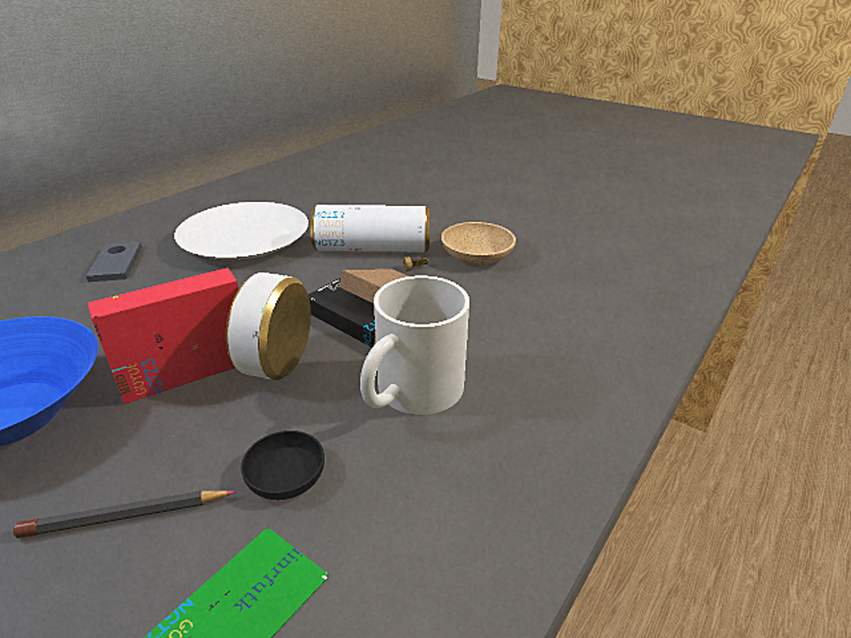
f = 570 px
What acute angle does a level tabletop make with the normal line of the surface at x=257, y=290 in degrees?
76 degrees

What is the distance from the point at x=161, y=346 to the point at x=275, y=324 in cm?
9.2 centimeters

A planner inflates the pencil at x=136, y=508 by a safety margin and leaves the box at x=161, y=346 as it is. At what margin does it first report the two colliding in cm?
10.6 centimeters

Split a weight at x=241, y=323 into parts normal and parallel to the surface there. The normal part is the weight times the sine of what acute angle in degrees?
36 degrees

